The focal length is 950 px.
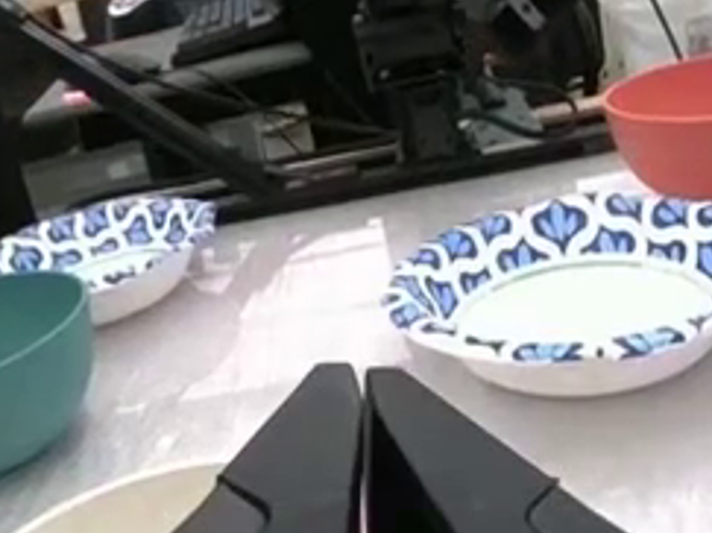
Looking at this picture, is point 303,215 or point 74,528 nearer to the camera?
point 74,528

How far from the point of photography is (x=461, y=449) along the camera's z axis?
0.273 feet

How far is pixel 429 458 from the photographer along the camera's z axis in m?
0.08

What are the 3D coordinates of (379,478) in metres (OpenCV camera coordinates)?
(0.002, 0.020, 0.092)

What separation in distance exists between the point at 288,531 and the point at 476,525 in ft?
0.04

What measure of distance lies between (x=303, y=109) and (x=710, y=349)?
0.83 m

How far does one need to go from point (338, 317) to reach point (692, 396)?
0.24 meters

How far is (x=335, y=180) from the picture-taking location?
804mm

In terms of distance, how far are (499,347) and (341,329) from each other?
7.36 inches

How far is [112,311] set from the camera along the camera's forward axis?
63.7 cm

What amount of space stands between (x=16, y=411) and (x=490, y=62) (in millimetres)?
482

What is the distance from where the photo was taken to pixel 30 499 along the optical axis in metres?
0.49

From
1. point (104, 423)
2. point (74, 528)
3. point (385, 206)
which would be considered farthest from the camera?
point (385, 206)

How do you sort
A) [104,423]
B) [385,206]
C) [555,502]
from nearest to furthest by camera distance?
[555,502] < [104,423] < [385,206]

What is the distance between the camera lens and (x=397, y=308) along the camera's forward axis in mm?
485

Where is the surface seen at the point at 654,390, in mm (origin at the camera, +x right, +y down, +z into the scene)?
(135, 57, 450)

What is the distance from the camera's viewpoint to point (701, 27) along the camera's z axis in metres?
3.33

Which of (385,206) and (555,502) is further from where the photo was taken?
(385,206)

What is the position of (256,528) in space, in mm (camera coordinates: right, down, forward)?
(-7, 18, 67)

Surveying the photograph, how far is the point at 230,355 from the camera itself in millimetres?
593

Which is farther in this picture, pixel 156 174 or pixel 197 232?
pixel 156 174

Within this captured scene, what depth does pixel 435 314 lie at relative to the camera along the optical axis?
516 millimetres
